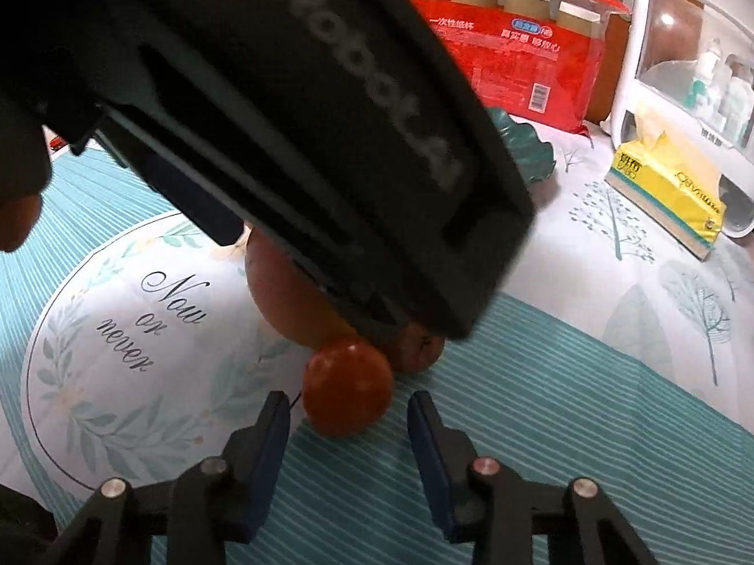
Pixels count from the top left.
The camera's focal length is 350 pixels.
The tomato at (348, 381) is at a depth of 4 inches.
